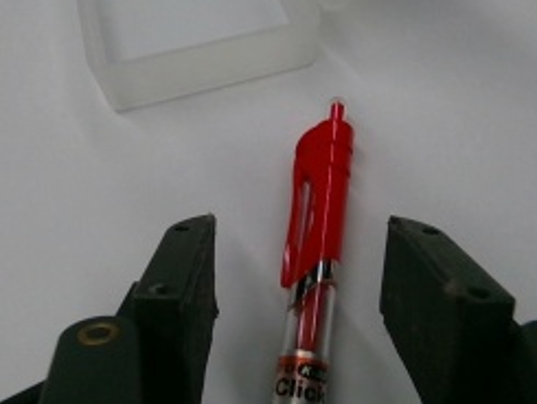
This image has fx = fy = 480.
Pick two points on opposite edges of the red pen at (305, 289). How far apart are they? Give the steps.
Actual size ≈ 1.1 cm
Edge pixels: (288, 288), (334, 293)
Size in pixels = √((334 − 288)² + (293 − 288)²) = 46 px
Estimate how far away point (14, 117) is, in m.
0.154
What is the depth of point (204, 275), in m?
0.085
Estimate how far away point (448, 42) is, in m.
0.161
